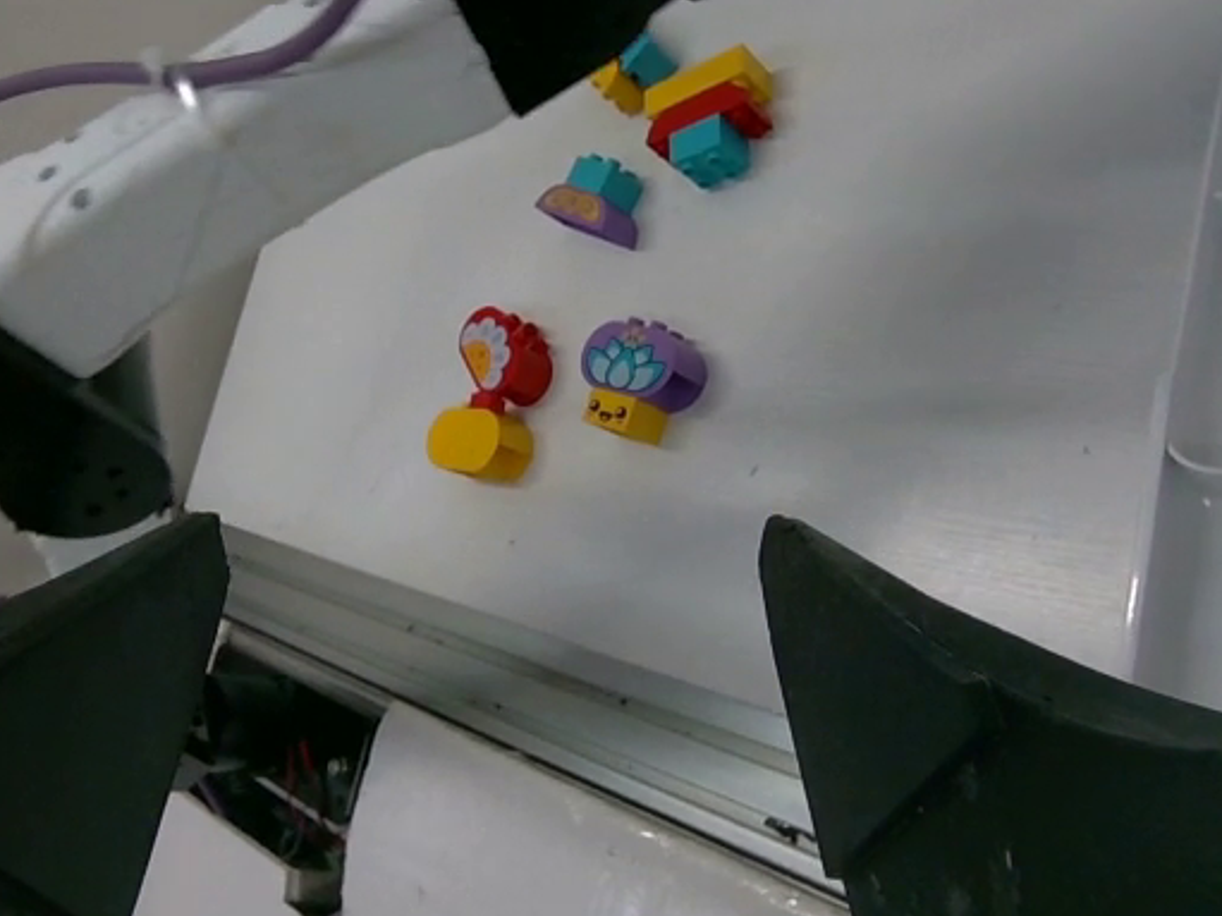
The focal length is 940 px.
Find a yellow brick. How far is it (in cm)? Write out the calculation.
Position in the image: (735, 65)
Opposite edges: (651, 88), (767, 73)
Apparent span = √((767 - 651)² + (88 - 73)²) = 117 px
Real span ≈ 6.6 cm
Distance from the camera = focal length · real span / apparent span = 940 · 6.6 / 117 = 53.0 cm
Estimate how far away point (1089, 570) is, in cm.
35.8
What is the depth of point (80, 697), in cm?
10.2
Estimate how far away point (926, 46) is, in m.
0.464
